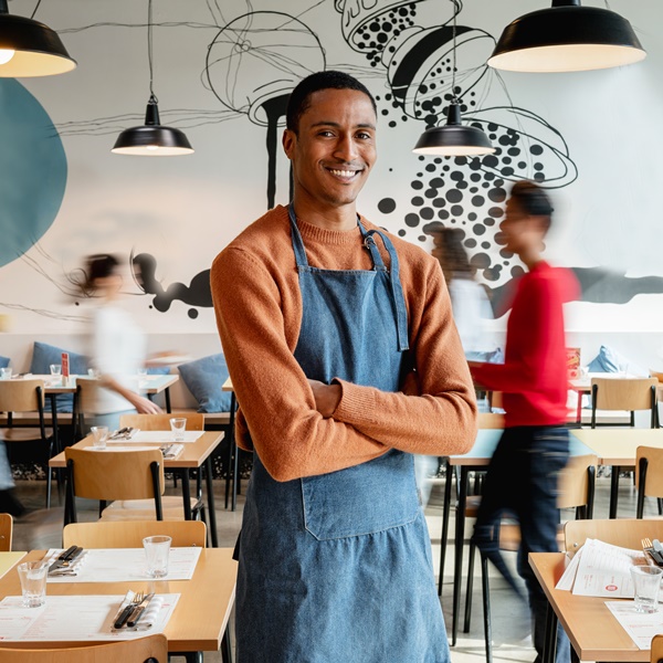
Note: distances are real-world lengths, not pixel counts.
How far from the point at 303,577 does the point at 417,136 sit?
6.11m

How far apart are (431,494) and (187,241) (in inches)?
114

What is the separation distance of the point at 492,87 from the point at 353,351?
608 cm

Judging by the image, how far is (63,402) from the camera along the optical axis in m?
6.67

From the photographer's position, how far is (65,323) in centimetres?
721

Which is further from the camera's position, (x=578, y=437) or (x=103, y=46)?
(x=103, y=46)

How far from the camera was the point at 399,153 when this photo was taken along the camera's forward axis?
23.7 ft

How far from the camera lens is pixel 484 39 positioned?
281 inches

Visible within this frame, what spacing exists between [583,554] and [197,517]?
2.34 metres

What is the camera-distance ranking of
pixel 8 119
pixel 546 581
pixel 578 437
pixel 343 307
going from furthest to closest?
pixel 8 119, pixel 578 437, pixel 546 581, pixel 343 307

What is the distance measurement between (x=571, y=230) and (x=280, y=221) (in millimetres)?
6058

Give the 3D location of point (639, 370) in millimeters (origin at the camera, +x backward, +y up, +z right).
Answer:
(-7133, -319, 2505)

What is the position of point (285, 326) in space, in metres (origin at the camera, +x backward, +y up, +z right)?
(-1.51, 0.01, -0.08)

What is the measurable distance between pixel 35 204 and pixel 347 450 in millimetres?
6302

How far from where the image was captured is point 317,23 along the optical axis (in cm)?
714

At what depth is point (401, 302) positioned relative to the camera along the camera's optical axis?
1604 mm

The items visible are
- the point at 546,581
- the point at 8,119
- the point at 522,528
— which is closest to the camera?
the point at 546,581

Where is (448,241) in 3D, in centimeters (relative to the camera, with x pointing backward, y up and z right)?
(-568, 58, 76)

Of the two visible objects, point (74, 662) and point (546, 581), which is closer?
point (74, 662)

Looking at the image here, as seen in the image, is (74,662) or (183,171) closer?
(74,662)

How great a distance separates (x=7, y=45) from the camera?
2.94 meters

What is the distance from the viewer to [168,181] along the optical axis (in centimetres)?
723

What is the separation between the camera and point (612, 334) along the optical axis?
7.14m
